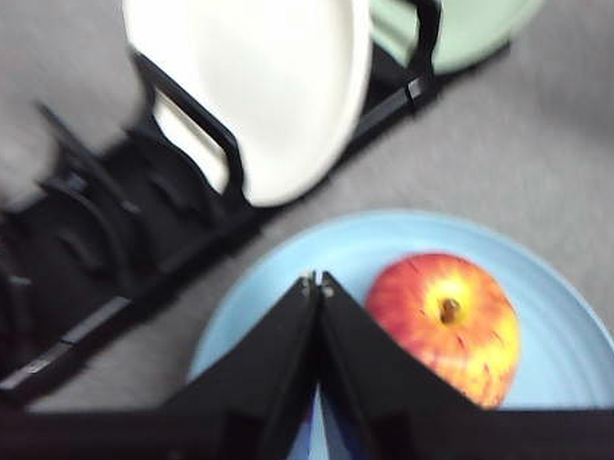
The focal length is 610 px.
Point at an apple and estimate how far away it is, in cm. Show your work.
Pixel: (442, 305)
Endpoints: (389, 266), (516, 366)
Apparent size = √((516 - 389)² + (366 - 266)²) = 162 px
Real size ≈ 7.4 cm
Distance from the camera = focal length · real size / apparent size = 610 · 7.4 / 162 = 27.9 cm
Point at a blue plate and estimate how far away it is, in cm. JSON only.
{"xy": [570, 366], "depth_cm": 29.7}
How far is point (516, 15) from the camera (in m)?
0.364
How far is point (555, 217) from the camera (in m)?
0.357
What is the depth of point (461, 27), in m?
0.399
